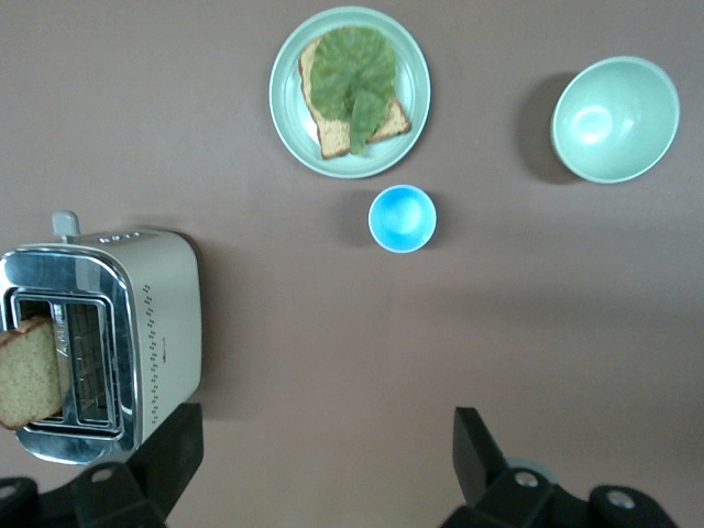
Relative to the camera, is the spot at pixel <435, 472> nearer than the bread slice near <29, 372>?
no

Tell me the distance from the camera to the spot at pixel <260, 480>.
26.3 in

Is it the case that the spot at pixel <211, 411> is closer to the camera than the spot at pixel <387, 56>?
no

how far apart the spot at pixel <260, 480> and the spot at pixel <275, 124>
21.0 in

